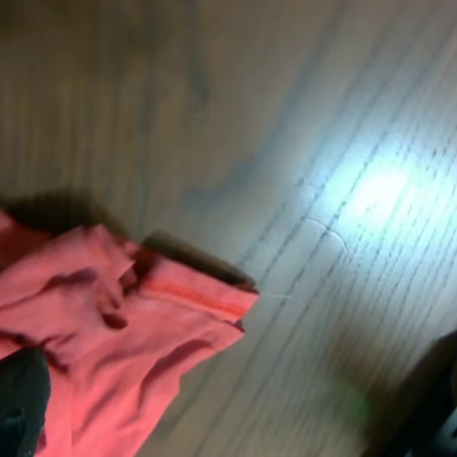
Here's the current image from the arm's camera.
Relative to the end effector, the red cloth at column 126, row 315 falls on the left.
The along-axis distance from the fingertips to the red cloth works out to 105 mm.
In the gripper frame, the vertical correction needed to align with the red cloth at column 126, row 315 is 61 mm down.
